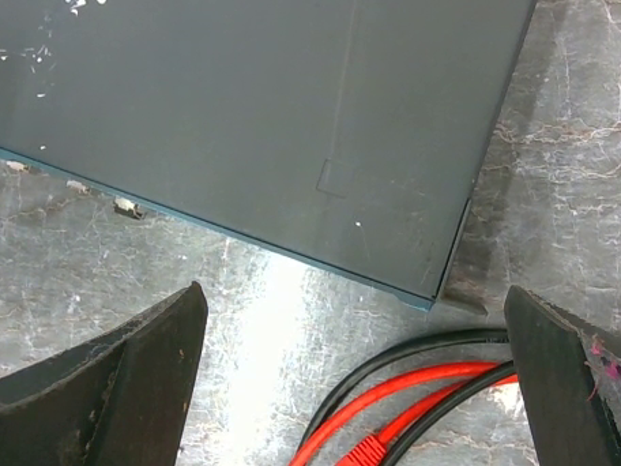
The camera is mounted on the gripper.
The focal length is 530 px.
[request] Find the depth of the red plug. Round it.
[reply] 0.23m
